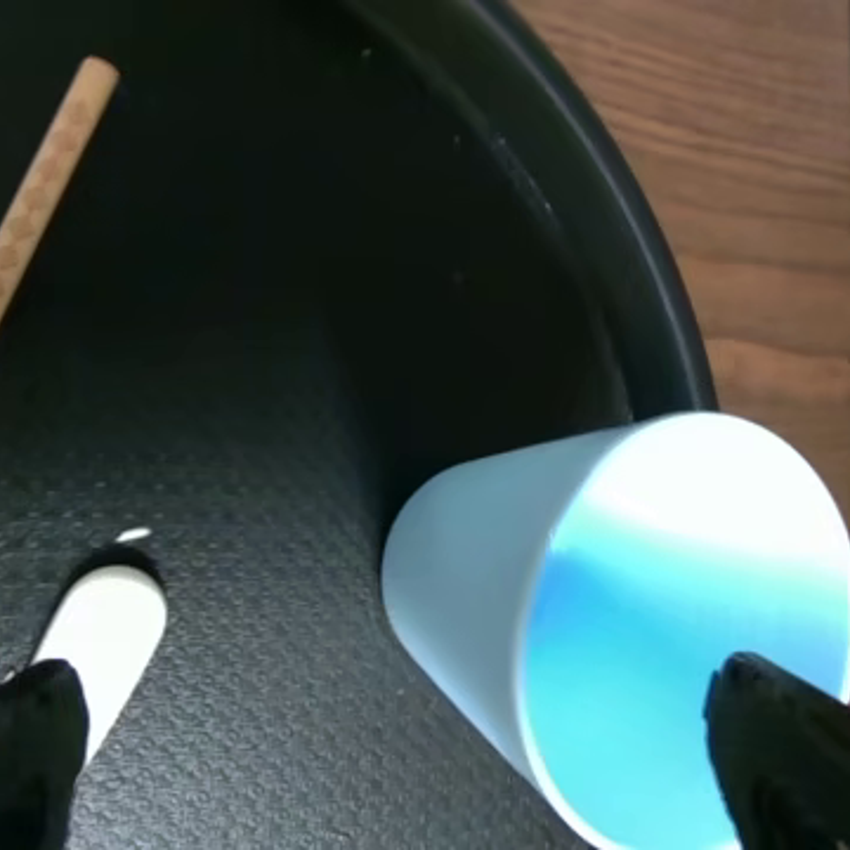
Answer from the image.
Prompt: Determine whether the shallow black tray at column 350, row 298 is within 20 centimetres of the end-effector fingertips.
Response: yes

